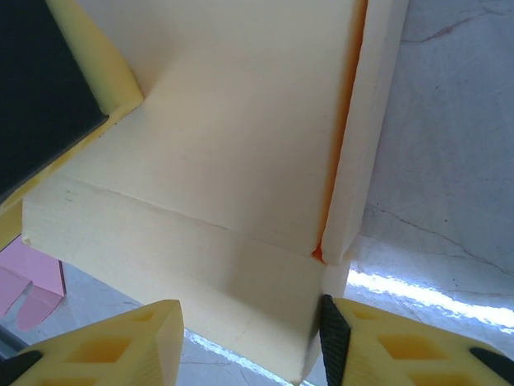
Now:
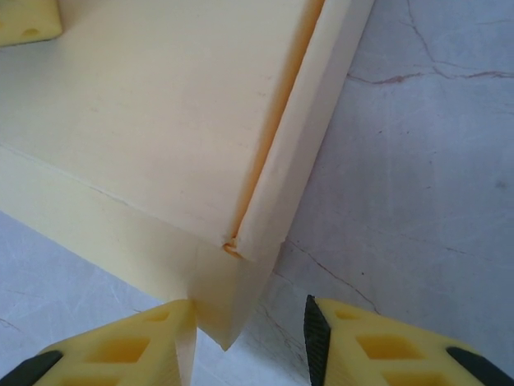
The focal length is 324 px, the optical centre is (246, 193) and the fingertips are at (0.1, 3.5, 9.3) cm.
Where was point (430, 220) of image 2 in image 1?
[508, 159]
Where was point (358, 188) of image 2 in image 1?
[426, 145]
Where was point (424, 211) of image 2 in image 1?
[499, 151]
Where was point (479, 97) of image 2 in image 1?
out of view
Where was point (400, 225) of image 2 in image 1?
[476, 170]
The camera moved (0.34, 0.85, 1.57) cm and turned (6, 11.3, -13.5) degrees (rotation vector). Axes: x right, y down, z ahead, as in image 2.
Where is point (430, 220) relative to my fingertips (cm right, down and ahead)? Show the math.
In image 1: (508, 159)
Lens distortion: small
With the camera's turn undone = (508, 159) rotated by (-6, -11.3, 13.5) degrees = (414, 243)
Shift in y = 243 − 220 = 23 px
Pixels from centre = 243 − 193 = 50 px
Depth = (focal length × move down − pixels from centre × move ahead) ÷ shift = (324 × 0.85 − 50 × 1.57) ÷ 23 = (275.4 − 78.5) ÷ 23 = 196.9 ÷ 23 = 8.6 cm
Right of the camera = (x − centre x) × depth ÷ focal length = (430 − 246) × 8.6 ÷ 324 = 4.9 cm
Down from the camera = (y − centre y) × depth ÷ focal length = (220 − 193) × 8.6 ÷ 324 = 0.7 cm
Offset = (right, down, depth) − fingertips = (4.9, 0.7, 8.6) − (0.1, 3.5, 9.3) = (4.8, -2.8, -0.7) cm
Between the fingers? no
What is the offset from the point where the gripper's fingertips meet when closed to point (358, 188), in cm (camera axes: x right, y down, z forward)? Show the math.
In image 1: (426, 145)
Lens distortion: small
With the camera's turn undone = (426, 145) rotated by (-6, -11.3, 13.5) degrees = (351, 214)
Shift in y = 214 − 188 = 26 px
Pixels from centre = 214 − 193 = 21 px
Depth = (focal length × move down − pixels from centre × move ahead) ÷ shift = (324 × 0.85 − 21 × 1.57) ÷ 26 = (275.4 − 32.97) ÷ 26 = 242.43 ÷ 26 = 9.3 cm
Right of the camera = (x − centre x) × depth ÷ focal length = (358 − 246) × 9.3 ÷ 324 = 3.2 cm
Down from the camera = (y − centre y) × depth ÷ focal length = (188 − 193) × 9.3 ÷ 324 = -0.1 cm
Offset = (right, down, depth) − fingertips = (3.2, -0.1, 9.3) − (0.1, 3.5, 9.3) = (3.1, -3.6, 0.0) cm
Between the fingers? no
